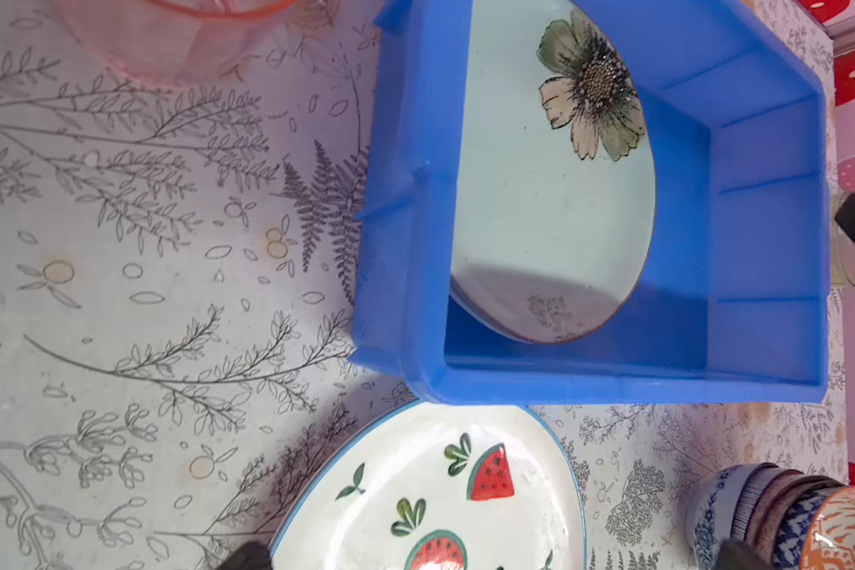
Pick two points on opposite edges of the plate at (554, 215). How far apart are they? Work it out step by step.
True span: about 19.9 cm
Edge pixels: (544, 342), (572, 2)
Apparent span = sqrt((572 - 544)^2 + (342 - 2)^2) = 341 px
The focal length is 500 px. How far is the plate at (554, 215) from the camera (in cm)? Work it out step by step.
Depth = focal length * true span / apparent span = 500 * 19.9 / 341 = 29.2 cm
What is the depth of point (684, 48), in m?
0.366
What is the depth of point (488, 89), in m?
0.279
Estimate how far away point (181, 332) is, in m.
0.212
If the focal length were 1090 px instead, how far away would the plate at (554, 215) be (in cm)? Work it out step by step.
Depth = focal length * true span / apparent span = 1090 * 19.9 / 341 = 63.6 cm
